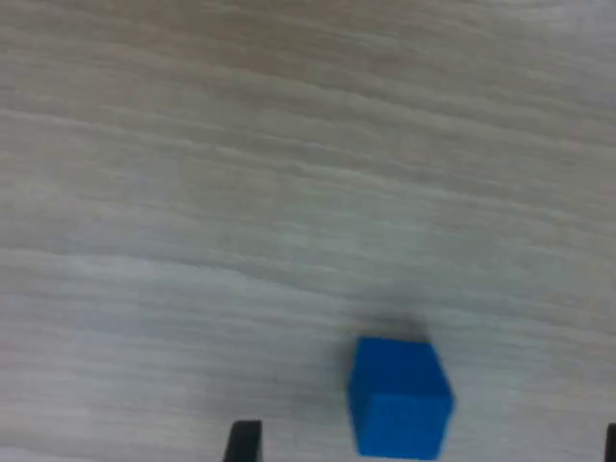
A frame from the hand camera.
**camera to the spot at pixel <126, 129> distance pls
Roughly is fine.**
I'd say 16 centimetres.

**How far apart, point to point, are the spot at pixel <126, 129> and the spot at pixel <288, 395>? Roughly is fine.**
10 centimetres or so.

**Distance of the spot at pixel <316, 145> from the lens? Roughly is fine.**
It's roughly 16 centimetres from the lens.

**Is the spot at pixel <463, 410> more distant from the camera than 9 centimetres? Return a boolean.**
true

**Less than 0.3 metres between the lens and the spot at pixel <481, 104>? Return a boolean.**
true

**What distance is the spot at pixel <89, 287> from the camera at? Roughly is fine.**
Estimated at 18 centimetres.

